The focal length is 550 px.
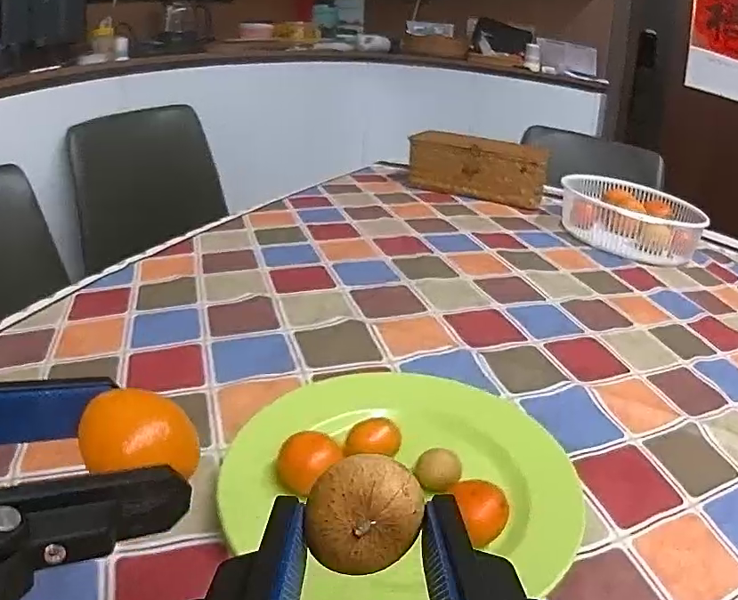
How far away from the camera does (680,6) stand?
1771 millimetres

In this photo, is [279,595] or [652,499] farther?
[652,499]

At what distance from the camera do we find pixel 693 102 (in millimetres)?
1901

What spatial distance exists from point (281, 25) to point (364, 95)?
434 mm

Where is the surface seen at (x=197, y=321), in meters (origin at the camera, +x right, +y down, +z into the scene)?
(-0.165, 0.019, 0.511)

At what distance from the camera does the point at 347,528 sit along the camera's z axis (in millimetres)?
104

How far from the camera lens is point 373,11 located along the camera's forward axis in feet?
7.181

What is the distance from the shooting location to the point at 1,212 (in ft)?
2.560

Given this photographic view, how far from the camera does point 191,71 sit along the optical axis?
1256mm

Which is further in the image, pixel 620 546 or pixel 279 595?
pixel 620 546

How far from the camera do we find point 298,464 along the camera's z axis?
30.0 centimetres

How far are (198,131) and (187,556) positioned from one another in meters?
1.145

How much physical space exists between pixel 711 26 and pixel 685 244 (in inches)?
67.83

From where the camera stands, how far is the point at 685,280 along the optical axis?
2.324ft

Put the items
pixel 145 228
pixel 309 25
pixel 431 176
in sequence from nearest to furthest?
pixel 431 176 → pixel 145 228 → pixel 309 25

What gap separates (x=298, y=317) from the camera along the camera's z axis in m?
0.525

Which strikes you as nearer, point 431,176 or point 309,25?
point 431,176

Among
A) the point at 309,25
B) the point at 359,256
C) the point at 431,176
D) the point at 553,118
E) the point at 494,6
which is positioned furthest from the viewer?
the point at 309,25

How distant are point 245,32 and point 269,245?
4.461 feet

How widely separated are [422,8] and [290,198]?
1638mm

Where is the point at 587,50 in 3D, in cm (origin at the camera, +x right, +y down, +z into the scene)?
(82.9, -97.8, 183.9)

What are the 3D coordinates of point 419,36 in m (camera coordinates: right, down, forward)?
(0.201, -1.063, 2.019)

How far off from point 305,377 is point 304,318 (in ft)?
0.342
